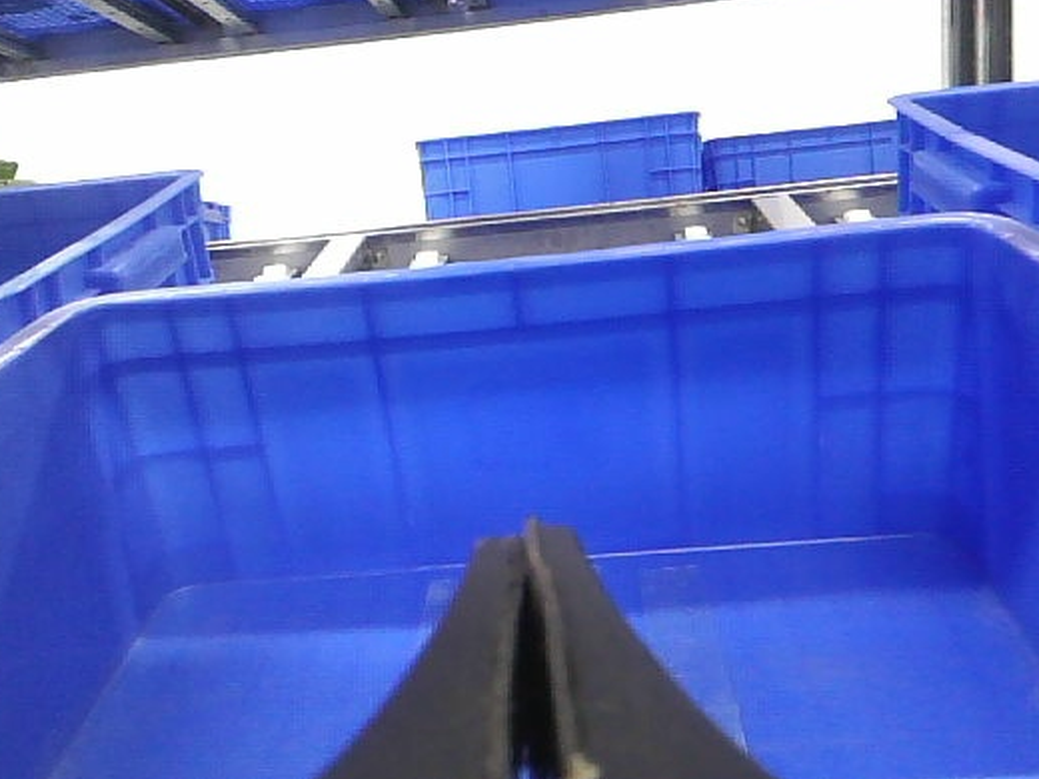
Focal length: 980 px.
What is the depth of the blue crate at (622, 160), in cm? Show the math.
Actual size: about 41.3 cm
Opposite edges: (423, 180), (698, 152)
Size in the image = sqrt((698 - 423)^2 + (180 - 152)^2) = 276 px
Depth = focal length * actual size / size in the image = 980 * 41.3 / 276 = 146.6 cm
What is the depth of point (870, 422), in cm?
46.2
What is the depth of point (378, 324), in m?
0.455
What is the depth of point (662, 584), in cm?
47.2
